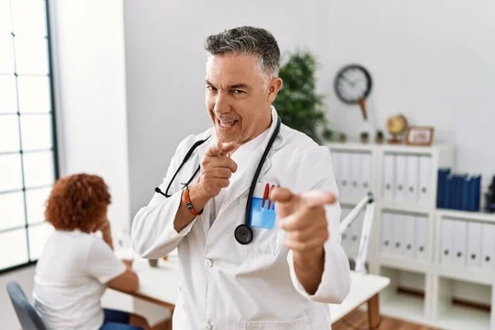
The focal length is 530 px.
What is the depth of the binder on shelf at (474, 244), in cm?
374.2
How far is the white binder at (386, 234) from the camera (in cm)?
413.7
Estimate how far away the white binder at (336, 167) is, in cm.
431.2
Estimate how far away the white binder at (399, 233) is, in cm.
407.8
